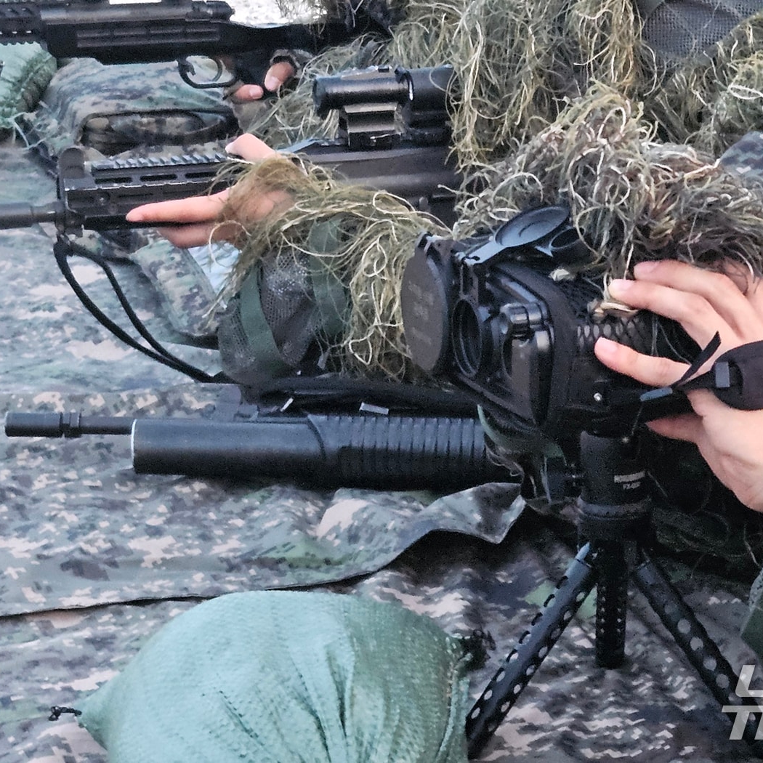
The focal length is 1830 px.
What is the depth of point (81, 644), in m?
1.578
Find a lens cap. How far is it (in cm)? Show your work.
Position in the image: (520, 232)
Edge pixels: (463, 261), (568, 210)
Apparent size = √((568 − 463)² + (261 − 210)²) = 117 px
Real size ≈ 8.4 cm
Depth = focal length × real size / apparent size = 1830 × 8.4 / 117 = 131.4 cm
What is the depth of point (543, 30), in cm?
192.0
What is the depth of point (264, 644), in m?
1.324
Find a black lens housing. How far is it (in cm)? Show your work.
Position in the image: (527, 332)
Edge pixels: (407, 267), (685, 409)
Apparent size = √((685 − 407)² + (409 − 267)²) = 312 px
Real size ≈ 22.3 cm
Depth = focal length × real size / apparent size = 1830 × 22.3 / 312 = 130.8 cm
